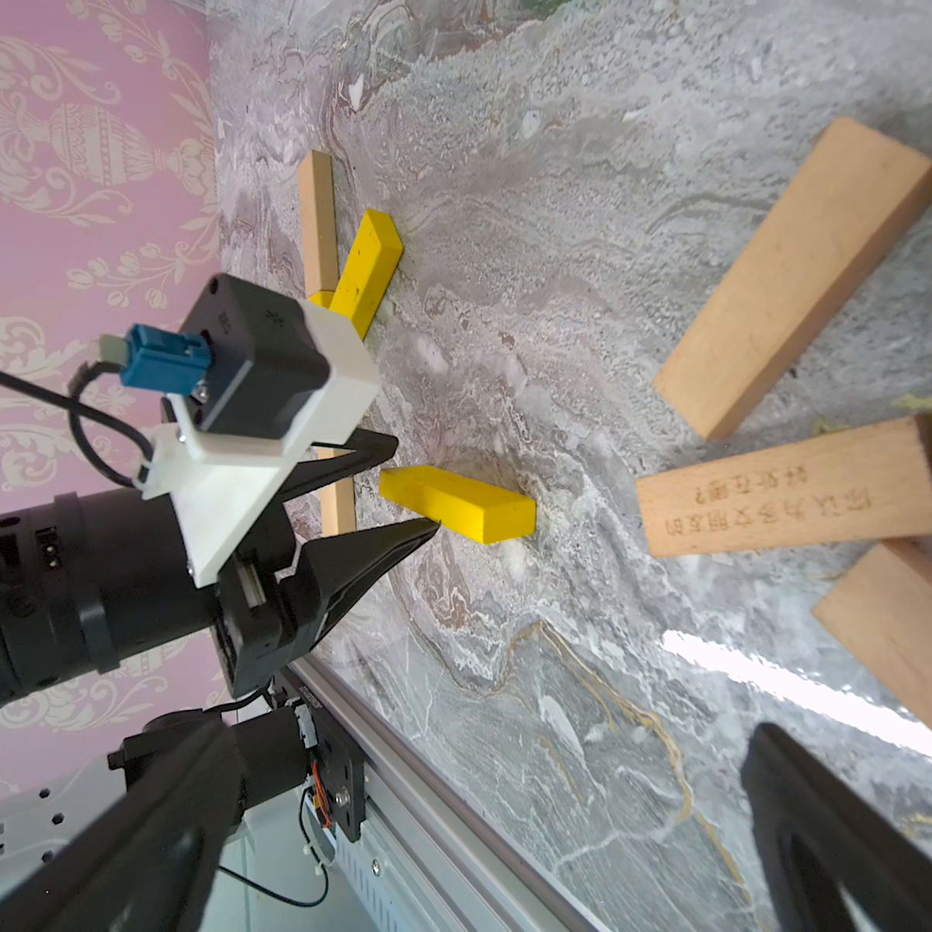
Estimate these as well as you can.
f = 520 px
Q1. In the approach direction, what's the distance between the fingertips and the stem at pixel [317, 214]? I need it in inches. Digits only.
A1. 13.0

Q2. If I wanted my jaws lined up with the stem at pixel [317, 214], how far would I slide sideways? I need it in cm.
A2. left: 11.8

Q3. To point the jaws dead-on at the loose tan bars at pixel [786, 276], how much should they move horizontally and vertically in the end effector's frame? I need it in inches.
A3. right: 2.9, then up: 2.6

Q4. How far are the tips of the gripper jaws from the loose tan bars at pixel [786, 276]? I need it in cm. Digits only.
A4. 12.5

